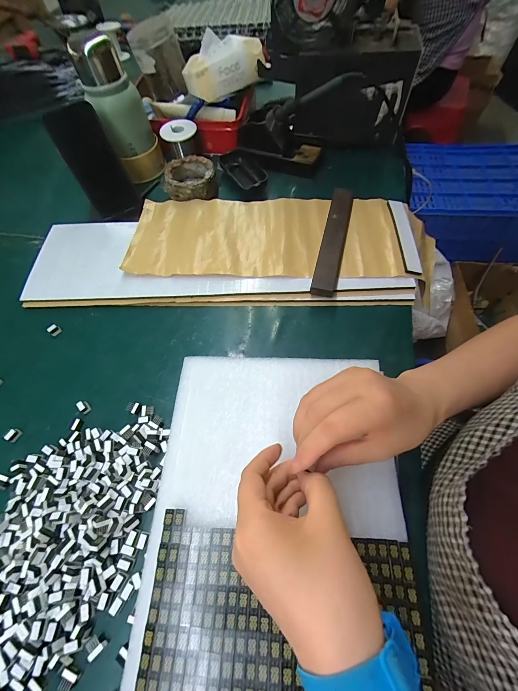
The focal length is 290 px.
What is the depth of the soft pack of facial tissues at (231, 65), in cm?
51.6
